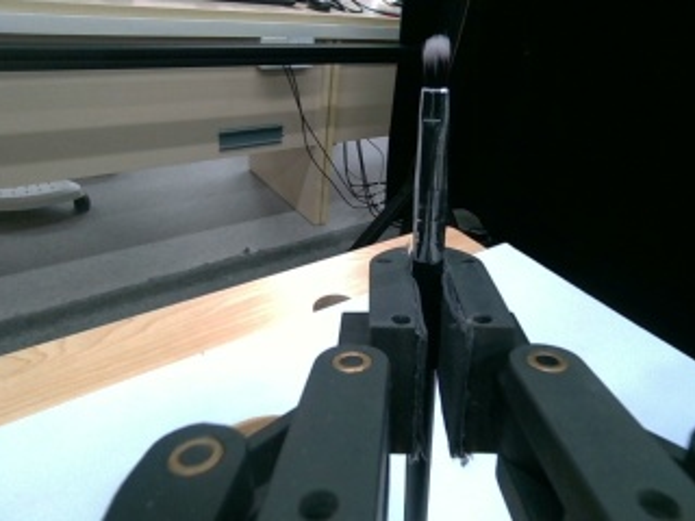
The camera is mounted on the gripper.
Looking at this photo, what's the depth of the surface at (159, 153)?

1389 millimeters

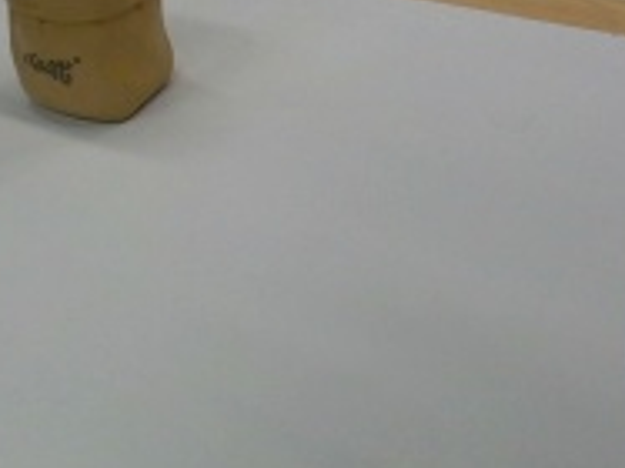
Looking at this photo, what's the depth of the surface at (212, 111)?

371 millimeters

